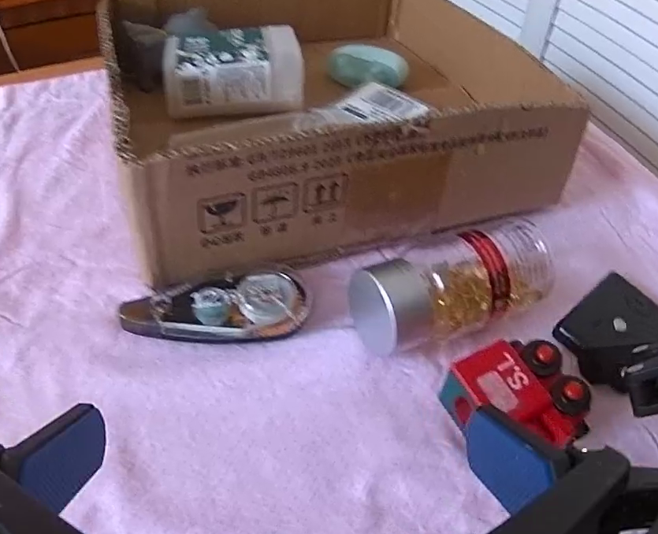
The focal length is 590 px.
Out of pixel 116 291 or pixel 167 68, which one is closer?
pixel 116 291

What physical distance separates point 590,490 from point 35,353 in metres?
0.237

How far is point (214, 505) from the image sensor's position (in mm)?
204

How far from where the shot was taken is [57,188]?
0.324 meters

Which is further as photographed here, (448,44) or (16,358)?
(448,44)

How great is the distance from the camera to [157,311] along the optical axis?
254mm

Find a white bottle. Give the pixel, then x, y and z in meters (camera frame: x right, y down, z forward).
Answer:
(231,71), at (-0.056, -0.115, 0.329)

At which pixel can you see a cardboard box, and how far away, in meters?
(357, 185), 0.273 meters

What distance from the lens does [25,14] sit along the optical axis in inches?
30.71

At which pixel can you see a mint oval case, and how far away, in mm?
(369,67), 397 mm

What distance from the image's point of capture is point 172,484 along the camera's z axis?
0.679ft

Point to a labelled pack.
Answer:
(373,110)

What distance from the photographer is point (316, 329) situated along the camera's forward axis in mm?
269

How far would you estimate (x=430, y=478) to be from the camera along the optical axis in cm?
22.0

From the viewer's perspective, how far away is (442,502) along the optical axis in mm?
213

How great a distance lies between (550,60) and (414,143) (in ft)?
1.817

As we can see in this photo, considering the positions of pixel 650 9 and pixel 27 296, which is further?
pixel 650 9

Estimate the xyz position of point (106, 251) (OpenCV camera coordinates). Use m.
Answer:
(-0.115, -0.008, 0.290)

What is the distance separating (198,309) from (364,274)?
0.076m

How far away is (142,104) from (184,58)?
0.059 metres

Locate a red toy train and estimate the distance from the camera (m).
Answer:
(514,390), 0.221 m

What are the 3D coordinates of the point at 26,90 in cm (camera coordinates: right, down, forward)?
(-23.7, -14.1, 40.5)

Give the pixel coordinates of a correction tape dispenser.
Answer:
[223,303]
